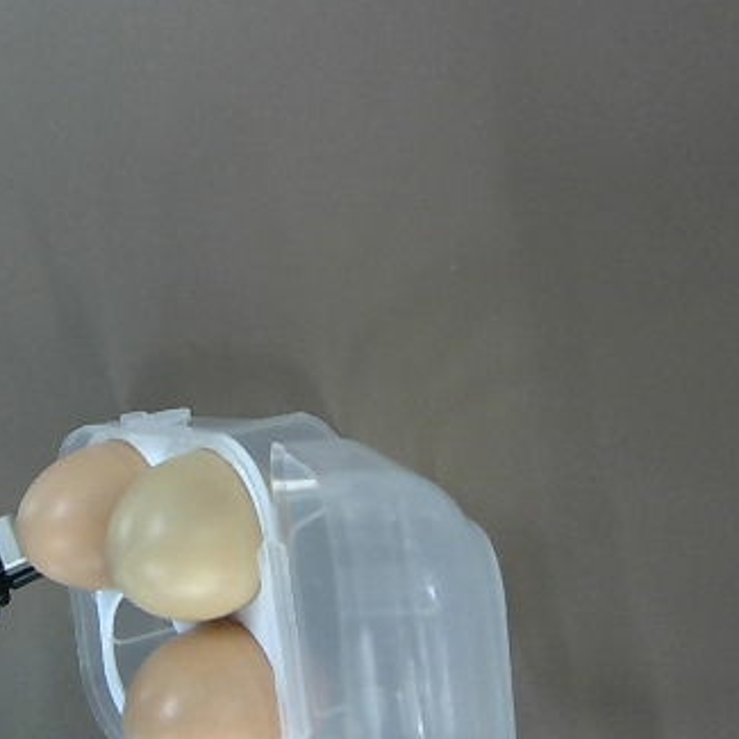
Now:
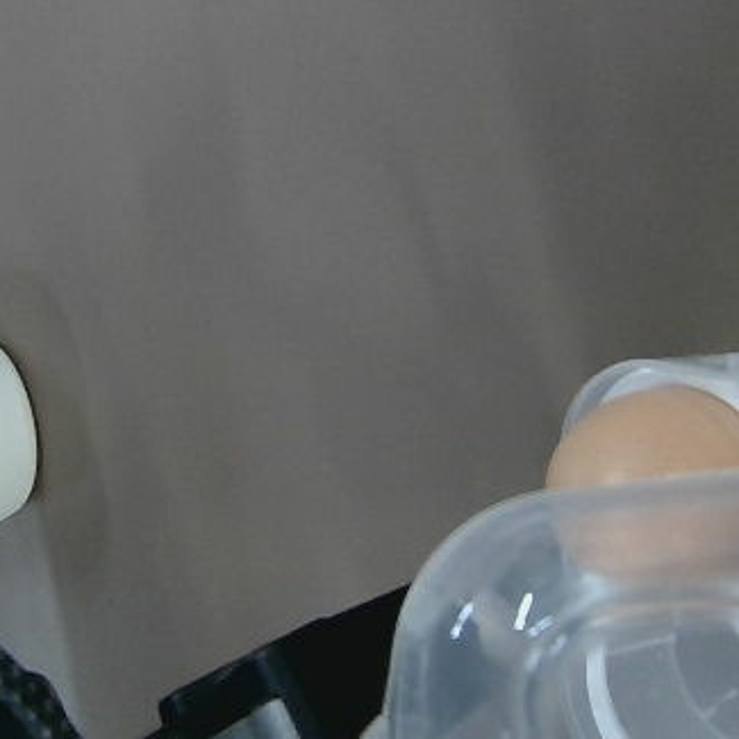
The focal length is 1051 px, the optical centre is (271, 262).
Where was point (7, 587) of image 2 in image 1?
out of view
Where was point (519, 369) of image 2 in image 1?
[98, 373]
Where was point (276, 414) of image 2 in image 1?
out of view
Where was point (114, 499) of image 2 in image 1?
out of view
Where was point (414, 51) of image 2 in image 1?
[36, 123]
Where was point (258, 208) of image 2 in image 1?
out of view
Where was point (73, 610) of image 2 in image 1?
out of view
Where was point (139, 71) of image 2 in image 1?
out of view
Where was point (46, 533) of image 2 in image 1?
out of view
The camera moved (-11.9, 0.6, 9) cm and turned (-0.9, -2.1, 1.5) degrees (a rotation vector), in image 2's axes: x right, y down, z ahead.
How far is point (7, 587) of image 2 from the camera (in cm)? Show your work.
Match in image 1: out of view, so can't triangulate
Depth by eye ≈ 60.9 cm
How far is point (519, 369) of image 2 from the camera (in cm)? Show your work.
Match in image 1: (98, 373)
Lens distortion: small
Without the rotation = (98, 373) rotated by (0.9, 2.1, -1.5) degrees = (140, 360)
Disparity in x = 140 - 519 = -379 px
Pixels from centre = 140 - 271 = -131 px
Depth = (focal length * move right - pixels from centre * move ahead) / disparity = (1051 * (-11.9) - (-131) * 9) / (-379) = (-12506.9 - (-1179)) / (-379) = -11327.9 / (-379) = 29.9 cm
